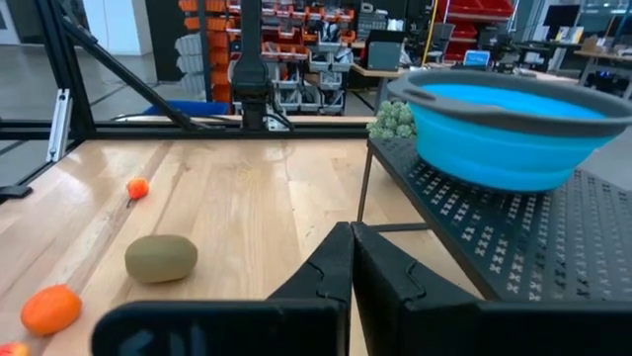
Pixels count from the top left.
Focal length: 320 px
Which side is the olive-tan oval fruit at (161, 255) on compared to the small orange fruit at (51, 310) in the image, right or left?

Right.

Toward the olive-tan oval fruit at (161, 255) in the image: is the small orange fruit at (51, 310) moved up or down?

Up.

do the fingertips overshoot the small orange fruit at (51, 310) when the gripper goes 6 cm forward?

No.

